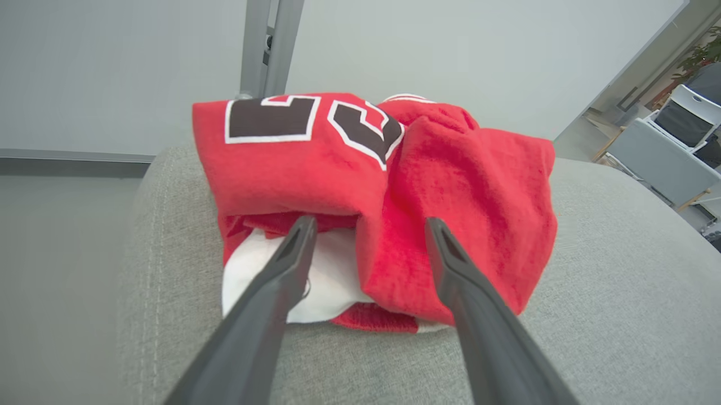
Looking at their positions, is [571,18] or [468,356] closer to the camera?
[468,356]

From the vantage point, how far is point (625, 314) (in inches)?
9.48

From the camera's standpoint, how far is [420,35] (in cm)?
52.6

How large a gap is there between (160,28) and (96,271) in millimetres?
397

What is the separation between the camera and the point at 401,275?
13.6 cm

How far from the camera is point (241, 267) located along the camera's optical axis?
0.421ft

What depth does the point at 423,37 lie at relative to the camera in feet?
1.748

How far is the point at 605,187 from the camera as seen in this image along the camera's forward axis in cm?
49.3

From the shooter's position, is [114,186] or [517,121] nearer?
[114,186]

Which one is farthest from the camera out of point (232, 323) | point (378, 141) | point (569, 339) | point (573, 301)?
point (573, 301)

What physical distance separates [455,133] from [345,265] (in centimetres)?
9.1

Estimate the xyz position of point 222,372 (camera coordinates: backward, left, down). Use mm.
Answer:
(-57, 29, 32)

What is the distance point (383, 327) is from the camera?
14.6 centimetres

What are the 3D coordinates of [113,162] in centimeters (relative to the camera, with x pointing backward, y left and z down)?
(-57.8, 53.4, -13.0)

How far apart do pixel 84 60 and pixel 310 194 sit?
1.726 feet

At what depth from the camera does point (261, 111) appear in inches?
5.32

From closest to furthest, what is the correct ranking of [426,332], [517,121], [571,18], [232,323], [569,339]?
[232,323], [426,332], [569,339], [571,18], [517,121]

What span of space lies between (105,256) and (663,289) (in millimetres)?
804

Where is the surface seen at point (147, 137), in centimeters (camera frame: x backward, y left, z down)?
(-50.0, 39.5, -15.9)

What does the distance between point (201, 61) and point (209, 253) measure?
0.422m

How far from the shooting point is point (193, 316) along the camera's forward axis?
0.153 meters

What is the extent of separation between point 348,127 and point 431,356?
13.5cm

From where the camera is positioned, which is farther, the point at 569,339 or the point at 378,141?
the point at 569,339
